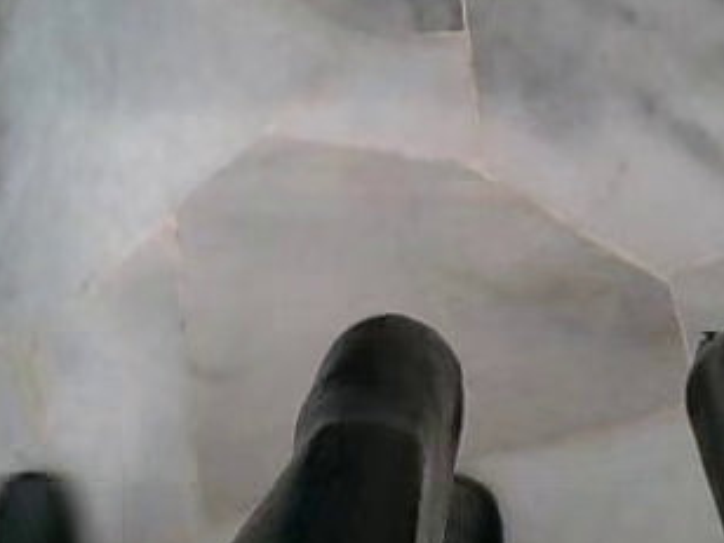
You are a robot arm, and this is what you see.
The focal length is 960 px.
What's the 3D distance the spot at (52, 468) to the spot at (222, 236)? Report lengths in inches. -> 7.8 in
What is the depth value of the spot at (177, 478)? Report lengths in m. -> 0.646 m
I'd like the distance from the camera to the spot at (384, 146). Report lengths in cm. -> 64.3 cm
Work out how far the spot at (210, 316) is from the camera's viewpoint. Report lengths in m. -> 0.652 m
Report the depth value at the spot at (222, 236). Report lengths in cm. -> 65.7 cm
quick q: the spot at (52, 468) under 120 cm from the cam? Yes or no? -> Yes
